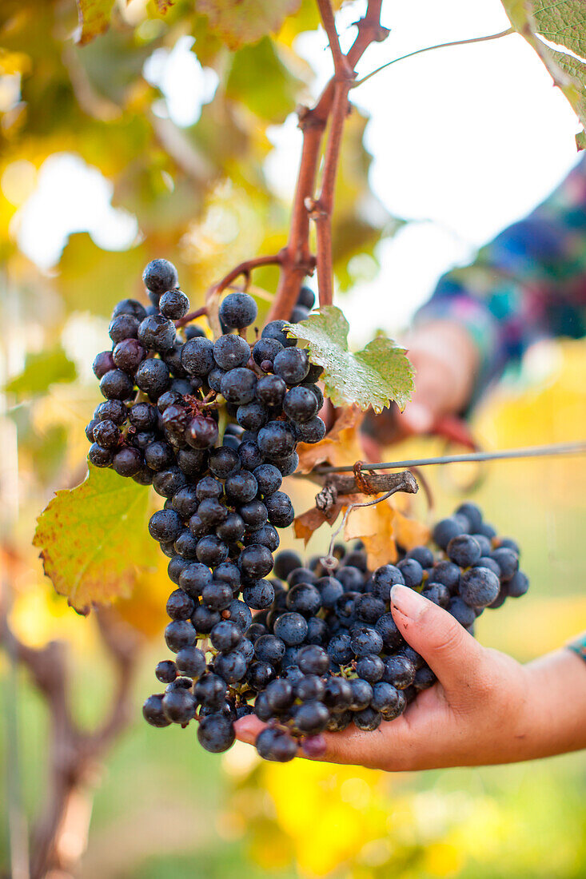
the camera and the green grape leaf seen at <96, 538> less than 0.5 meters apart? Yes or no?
Yes.

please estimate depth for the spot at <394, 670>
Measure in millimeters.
314 millimeters.

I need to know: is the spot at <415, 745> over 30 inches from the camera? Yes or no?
No.

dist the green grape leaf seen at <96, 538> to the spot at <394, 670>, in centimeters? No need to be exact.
15 centimeters.

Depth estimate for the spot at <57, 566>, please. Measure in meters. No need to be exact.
0.36 meters.

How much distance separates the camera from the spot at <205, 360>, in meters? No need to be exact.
0.31 meters.

